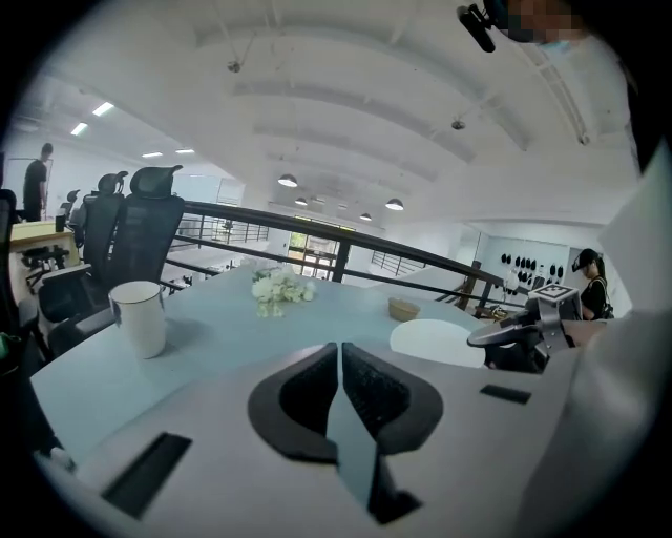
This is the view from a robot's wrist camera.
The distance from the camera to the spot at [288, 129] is 10.6 feet.
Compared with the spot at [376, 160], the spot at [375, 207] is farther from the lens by 8.2 feet.
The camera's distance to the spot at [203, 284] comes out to 1.3 feet.
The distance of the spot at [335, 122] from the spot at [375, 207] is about 12.8 feet.
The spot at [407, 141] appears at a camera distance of 9.4 feet.
